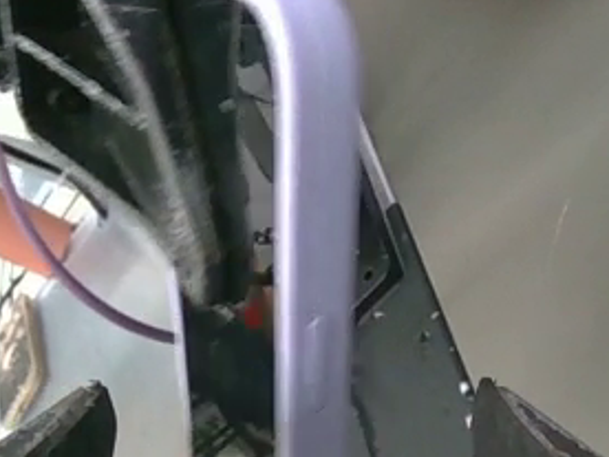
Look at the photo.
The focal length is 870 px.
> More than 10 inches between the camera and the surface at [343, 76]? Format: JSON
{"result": false}
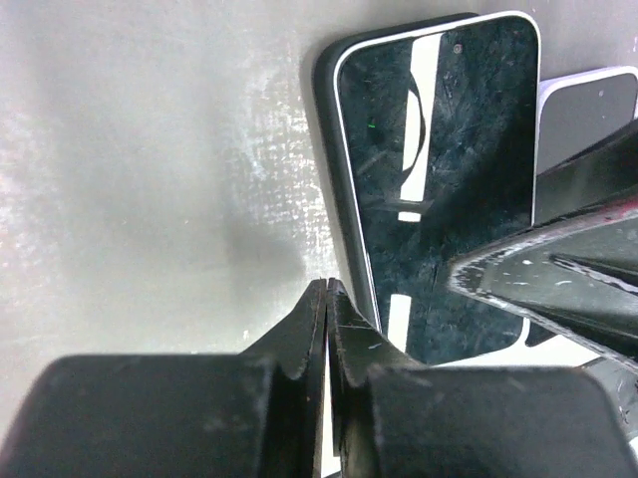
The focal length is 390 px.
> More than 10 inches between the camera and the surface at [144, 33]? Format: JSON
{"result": false}
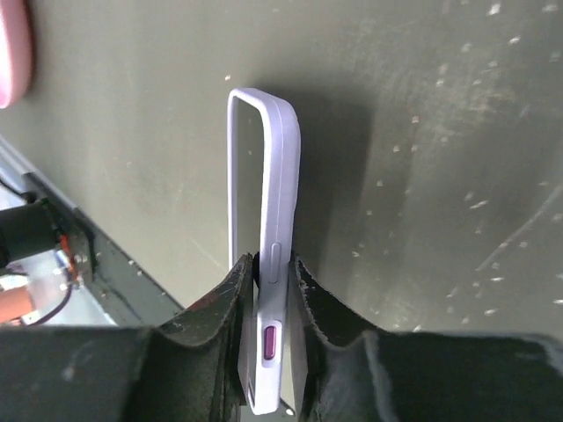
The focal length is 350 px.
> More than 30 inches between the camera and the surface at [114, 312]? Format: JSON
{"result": false}
